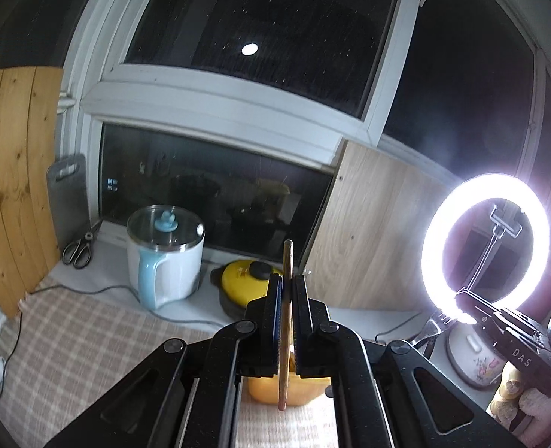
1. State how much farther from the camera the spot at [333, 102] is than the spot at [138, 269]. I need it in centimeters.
8.0
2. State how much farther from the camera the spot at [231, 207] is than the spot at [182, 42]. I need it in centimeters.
22.2
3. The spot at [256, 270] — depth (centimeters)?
44.9
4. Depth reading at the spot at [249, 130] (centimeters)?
43.5
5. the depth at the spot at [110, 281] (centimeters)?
41.2
